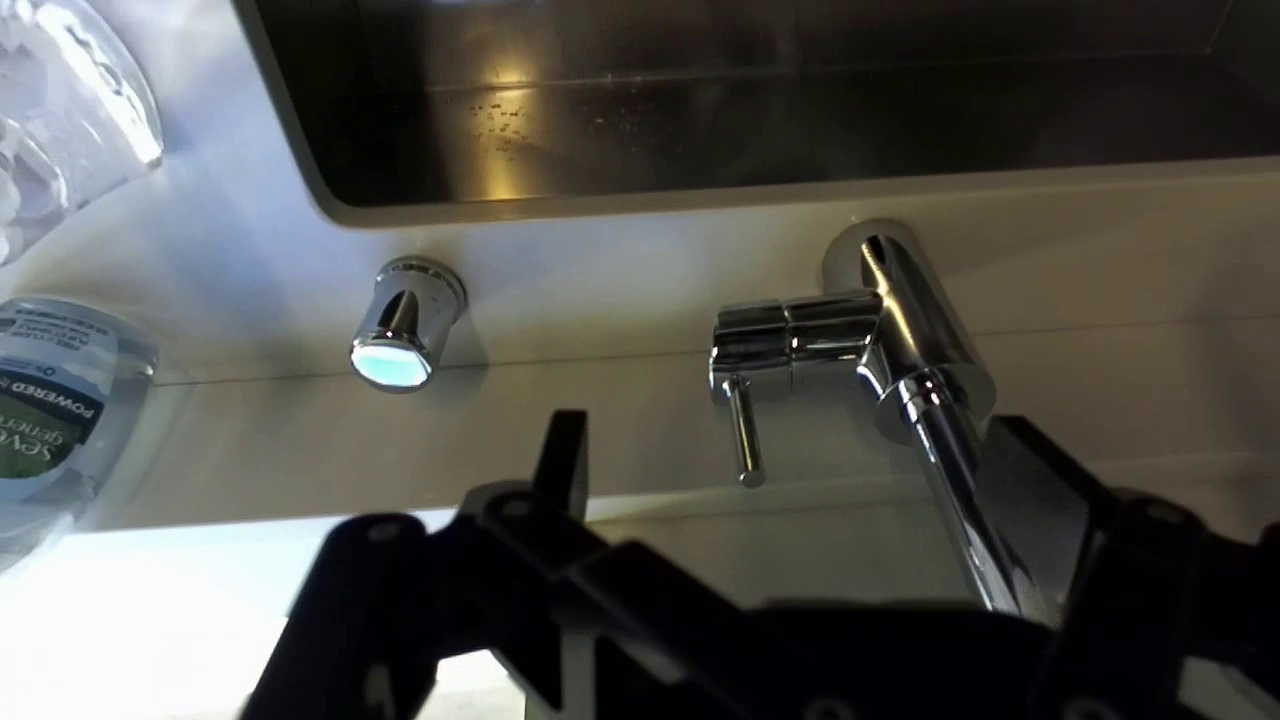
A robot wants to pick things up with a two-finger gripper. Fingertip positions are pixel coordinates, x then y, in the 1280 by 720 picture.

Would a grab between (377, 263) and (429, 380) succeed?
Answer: Yes

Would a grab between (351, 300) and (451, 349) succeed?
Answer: Yes

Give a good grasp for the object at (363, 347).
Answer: [[339, 305], [467, 339]]

